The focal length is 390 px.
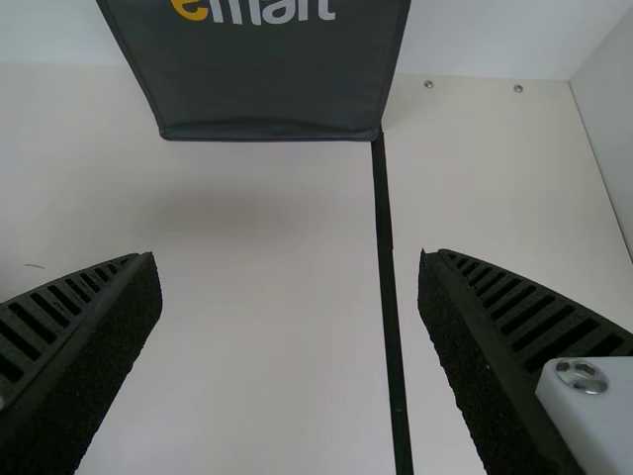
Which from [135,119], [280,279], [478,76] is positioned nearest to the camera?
[280,279]

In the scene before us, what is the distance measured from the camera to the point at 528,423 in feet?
0.197

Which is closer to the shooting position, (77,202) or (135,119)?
(77,202)

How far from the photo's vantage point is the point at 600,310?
454mm

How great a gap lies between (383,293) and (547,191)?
0.274m

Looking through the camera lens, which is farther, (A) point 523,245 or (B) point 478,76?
(B) point 478,76

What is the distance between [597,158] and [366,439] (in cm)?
49.4

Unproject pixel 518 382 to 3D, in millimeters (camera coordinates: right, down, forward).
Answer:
(35, 25, 67)

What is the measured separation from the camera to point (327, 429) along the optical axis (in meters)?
0.385

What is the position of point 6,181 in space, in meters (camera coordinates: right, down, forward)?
(-0.394, -0.070, 0.486)

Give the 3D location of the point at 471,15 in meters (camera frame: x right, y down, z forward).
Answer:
(0.204, -0.294, 0.509)

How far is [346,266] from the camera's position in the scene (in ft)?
1.505

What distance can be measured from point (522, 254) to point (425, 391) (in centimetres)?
21.0

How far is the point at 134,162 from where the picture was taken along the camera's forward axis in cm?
50.6

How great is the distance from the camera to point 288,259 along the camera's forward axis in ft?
1.506

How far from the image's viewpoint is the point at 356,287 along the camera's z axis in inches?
17.67

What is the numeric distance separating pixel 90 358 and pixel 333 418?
0.355m

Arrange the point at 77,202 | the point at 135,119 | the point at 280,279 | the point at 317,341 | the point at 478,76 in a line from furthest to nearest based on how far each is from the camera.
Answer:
the point at 478,76 → the point at 135,119 → the point at 77,202 → the point at 280,279 → the point at 317,341

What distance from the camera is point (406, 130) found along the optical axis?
1.799 feet

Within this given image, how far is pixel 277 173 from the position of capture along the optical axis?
508 millimetres

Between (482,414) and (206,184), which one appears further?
(206,184)

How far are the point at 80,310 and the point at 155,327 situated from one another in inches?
14.33

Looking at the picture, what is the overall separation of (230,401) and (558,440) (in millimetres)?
382
